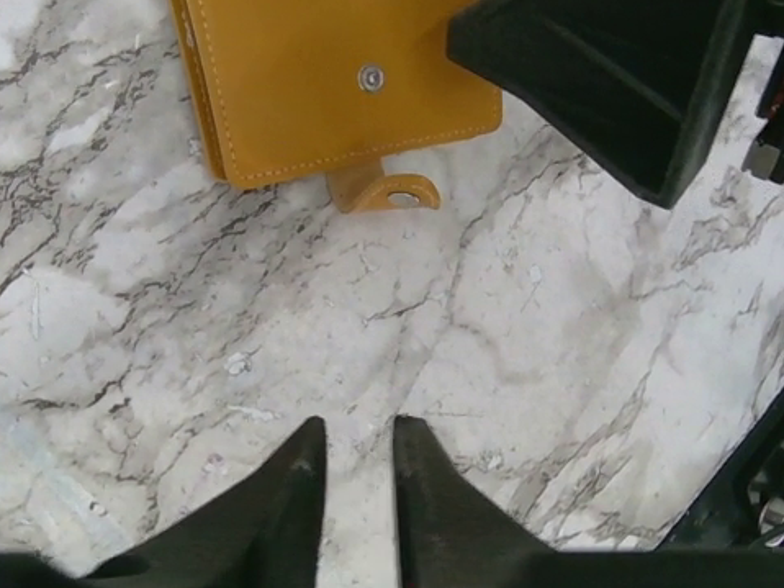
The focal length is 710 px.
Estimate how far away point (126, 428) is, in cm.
21.6
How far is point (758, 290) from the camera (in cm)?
37.5
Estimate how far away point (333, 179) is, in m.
0.24
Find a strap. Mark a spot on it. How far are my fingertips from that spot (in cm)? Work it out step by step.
Where the fingertips would meet: at (359, 431), depth ≈ 14.9 cm
Strap: at (365, 190), depth ≈ 23.8 cm
Forward = object depth - fingertip depth = 23.8 - 14.9 = 8.9 cm
Right of the fingertips ≈ -0.2 cm
Down from the fingertips ≈ -7.0 cm
Distance = √(forward² + right² + down²) = √(8.9² + (-0.2)² + (-7.0)²) = 11.3 cm
